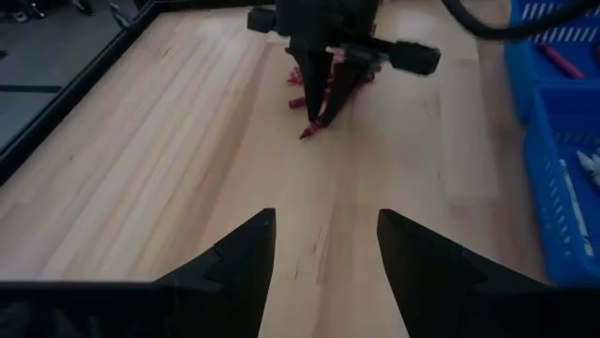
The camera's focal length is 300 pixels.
the blue basket at (572,38) L/R = Right.
